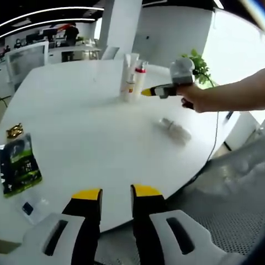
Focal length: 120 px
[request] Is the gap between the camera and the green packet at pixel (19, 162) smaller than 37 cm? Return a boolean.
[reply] true
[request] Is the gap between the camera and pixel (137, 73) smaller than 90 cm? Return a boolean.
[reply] true
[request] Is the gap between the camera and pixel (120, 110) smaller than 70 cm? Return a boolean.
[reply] true
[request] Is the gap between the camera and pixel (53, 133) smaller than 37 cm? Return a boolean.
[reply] true
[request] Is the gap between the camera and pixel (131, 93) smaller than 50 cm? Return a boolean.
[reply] true
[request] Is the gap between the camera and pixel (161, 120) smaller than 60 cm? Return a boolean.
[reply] true
